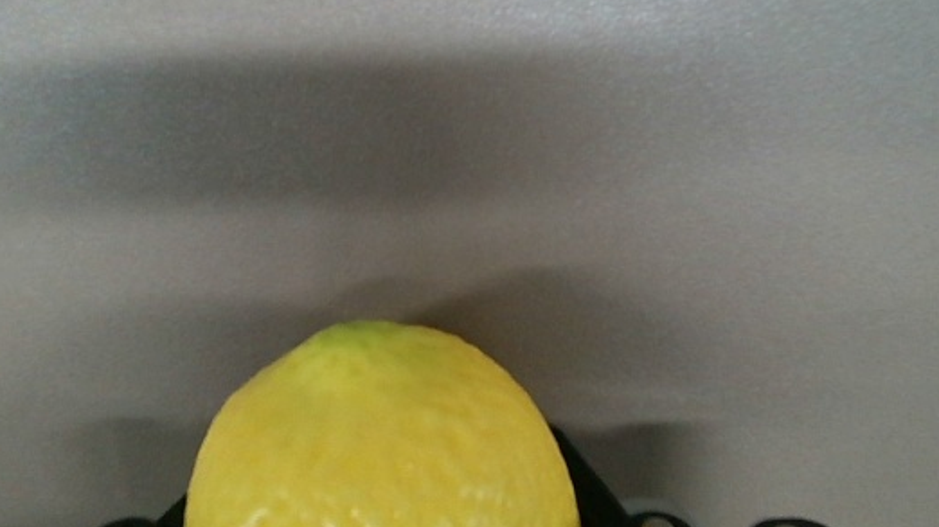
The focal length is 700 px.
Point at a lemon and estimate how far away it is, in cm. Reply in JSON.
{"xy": [382, 481], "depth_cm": 9.9}
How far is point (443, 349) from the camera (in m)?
0.12
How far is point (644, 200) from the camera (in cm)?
13.8
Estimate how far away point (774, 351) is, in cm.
14.4
